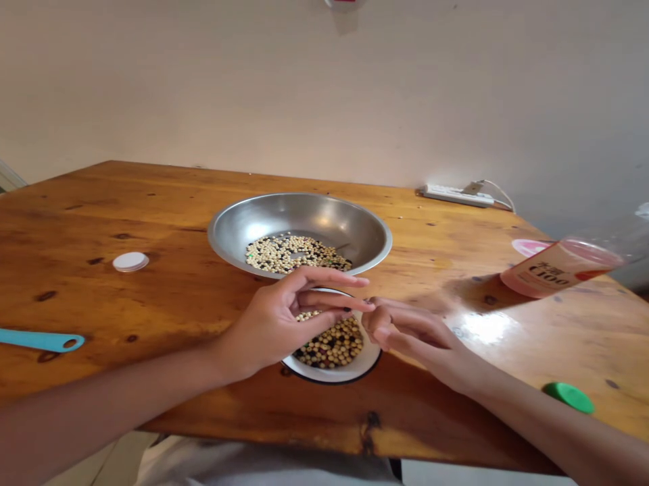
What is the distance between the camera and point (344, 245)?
15.02 inches

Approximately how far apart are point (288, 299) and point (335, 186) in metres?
0.544

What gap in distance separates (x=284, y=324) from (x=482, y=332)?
0.903ft

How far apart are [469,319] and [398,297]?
0.093 meters

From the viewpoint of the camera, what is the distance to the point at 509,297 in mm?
353

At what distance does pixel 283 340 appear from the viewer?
0.150m

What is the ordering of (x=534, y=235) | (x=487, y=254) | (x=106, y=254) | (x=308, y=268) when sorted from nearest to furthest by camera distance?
(x=308, y=268), (x=106, y=254), (x=487, y=254), (x=534, y=235)

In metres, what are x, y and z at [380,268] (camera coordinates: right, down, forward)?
(0.090, 0.056, 0.357)

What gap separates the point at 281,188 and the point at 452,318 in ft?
1.686

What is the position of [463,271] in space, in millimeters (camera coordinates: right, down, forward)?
(231, 64, 386)

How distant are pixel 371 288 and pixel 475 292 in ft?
0.525

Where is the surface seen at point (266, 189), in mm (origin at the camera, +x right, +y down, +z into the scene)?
(-155, -191, 552)

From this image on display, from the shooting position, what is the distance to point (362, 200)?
56.1 centimetres

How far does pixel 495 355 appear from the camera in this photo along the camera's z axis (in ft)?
0.879

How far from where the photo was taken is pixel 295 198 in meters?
0.332

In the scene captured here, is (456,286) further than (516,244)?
No

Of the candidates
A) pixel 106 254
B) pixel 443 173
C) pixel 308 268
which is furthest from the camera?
pixel 443 173

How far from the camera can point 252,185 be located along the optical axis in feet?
1.818

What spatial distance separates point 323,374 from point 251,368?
68mm

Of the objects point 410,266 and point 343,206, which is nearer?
point 343,206

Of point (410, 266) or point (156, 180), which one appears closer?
point (410, 266)

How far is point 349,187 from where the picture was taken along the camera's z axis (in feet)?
2.067

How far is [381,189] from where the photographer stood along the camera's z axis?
642 millimetres
